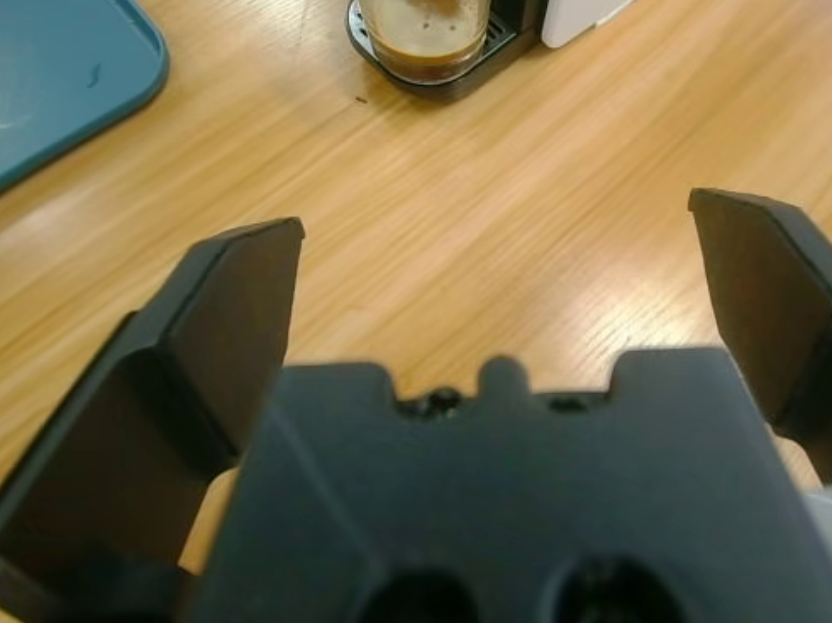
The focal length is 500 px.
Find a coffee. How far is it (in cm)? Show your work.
Pixel: (424, 39)
Endpoints: (377, 51), (478, 4)
Span in the image = √((478 - 377)² + (51 - 4)²) = 111 px
Real span ≈ 5.9 cm
Depth = focal length × real span / span in the image = 500 × 5.9 / 111 = 26.6 cm
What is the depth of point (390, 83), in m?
0.305
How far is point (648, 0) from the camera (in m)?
0.345
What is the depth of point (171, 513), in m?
0.077
